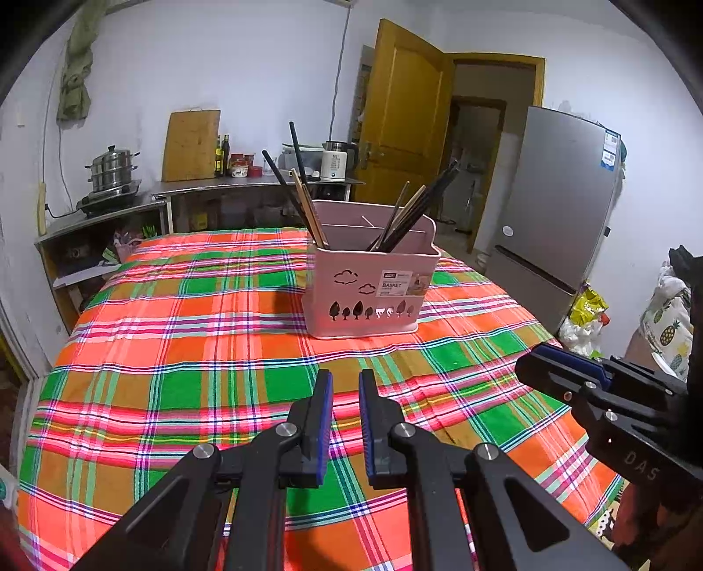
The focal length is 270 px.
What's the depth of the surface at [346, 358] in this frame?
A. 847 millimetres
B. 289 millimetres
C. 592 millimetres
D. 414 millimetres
B
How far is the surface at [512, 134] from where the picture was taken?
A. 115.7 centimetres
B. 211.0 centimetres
B
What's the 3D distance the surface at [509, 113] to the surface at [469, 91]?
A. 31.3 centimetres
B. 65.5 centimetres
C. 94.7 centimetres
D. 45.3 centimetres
B
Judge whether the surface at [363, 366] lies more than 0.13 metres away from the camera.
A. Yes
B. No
A
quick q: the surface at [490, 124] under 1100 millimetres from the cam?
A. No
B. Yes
A
